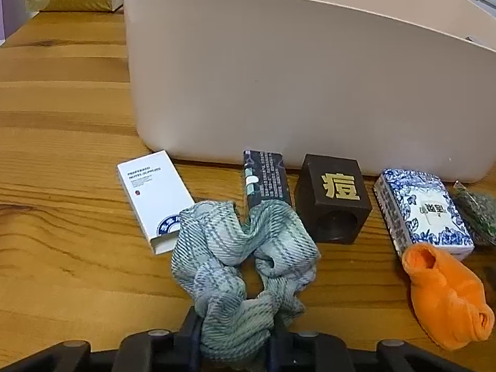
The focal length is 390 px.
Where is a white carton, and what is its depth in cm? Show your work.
Location: (156, 192)
Edges: (134, 212), (187, 189)
Size in pixels = √((187 - 134)² + (212 - 189)²) = 58 px
True size ≈ 3.1 cm
Distance = focal length · true size / size in pixels = 390 · 3.1 / 58 = 20.8 cm
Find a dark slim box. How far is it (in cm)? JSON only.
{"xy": [333, 206], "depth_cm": 19.4}
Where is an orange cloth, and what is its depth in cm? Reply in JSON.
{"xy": [452, 309], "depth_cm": 16.9}
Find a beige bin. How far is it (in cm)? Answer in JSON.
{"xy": [295, 51], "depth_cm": 17.2}
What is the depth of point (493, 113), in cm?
20.4
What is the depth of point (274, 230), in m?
0.149
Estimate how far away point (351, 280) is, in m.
0.202
